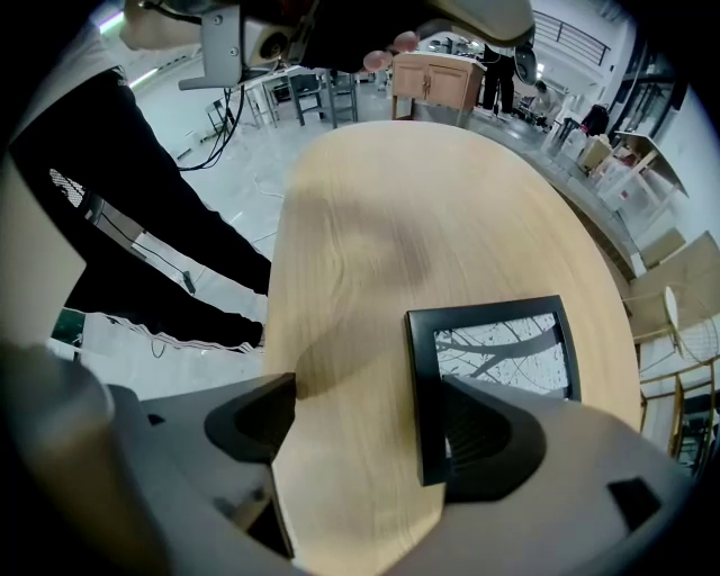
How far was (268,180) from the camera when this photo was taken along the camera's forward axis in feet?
3.680

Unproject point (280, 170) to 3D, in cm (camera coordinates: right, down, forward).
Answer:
(-70.3, -103.2, 116.1)

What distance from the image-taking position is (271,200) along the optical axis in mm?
1013

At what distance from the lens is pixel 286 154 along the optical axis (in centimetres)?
127.6

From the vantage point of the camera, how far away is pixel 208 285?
821 millimetres

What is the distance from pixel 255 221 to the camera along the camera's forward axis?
94.8cm

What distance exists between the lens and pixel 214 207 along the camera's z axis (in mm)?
1066

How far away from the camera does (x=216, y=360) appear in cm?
64.0

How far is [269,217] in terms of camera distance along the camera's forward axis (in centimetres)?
94.9

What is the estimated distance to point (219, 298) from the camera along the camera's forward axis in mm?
782
